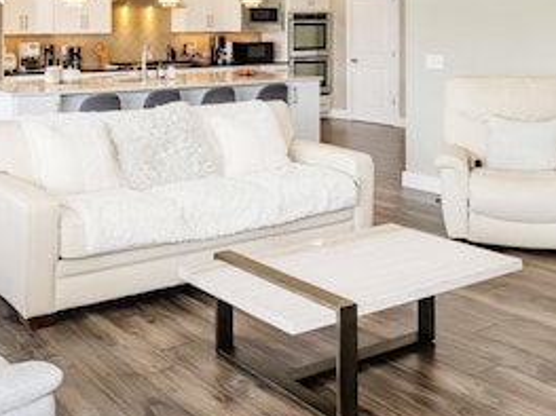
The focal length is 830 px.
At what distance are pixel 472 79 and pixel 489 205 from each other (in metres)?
1.19

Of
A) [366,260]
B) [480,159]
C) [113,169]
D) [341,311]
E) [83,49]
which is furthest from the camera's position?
[83,49]

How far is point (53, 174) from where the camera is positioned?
4394 millimetres

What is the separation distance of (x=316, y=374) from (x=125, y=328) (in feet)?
3.59

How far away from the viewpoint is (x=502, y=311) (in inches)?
162

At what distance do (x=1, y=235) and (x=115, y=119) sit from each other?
93cm

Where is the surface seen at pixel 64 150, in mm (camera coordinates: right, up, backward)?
(-1118, 306, -4439)

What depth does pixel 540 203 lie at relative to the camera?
16.1 ft

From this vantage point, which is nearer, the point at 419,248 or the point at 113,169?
the point at 419,248

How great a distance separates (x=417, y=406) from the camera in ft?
10.3

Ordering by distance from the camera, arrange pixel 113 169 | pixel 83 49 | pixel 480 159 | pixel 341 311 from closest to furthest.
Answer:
pixel 341 311 < pixel 113 169 < pixel 480 159 < pixel 83 49

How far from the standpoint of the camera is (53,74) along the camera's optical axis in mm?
8015

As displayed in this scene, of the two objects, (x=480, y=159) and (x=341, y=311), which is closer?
(x=341, y=311)

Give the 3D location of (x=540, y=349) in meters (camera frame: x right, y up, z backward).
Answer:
(1.13, -0.61, -3.63)

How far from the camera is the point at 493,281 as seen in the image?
453cm

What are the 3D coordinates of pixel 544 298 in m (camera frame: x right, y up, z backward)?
(1.37, -0.46, -4.28)

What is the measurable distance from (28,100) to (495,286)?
434 centimetres

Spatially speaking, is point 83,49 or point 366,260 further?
point 83,49

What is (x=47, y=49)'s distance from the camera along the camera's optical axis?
10905 millimetres

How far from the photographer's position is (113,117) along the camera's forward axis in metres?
4.75

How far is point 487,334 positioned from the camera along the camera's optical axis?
3.81m

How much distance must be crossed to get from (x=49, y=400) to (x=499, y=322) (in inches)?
96.3

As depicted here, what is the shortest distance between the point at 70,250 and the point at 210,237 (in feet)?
2.42
